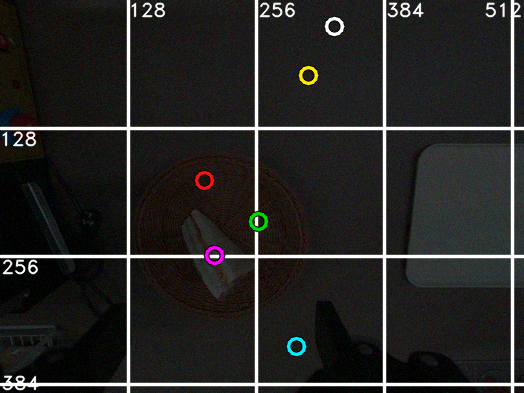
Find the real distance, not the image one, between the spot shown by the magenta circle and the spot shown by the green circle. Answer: 10.5 cm
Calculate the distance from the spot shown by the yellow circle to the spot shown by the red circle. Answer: 24.6 cm
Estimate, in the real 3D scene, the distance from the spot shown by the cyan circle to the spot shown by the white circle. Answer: 58.8 cm
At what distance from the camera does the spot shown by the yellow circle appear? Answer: 51.8 cm
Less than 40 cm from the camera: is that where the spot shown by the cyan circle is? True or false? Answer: false
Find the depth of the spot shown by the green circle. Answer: 55.6 cm
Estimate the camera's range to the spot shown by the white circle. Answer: 50.2 cm
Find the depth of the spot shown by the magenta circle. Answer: 48.8 cm
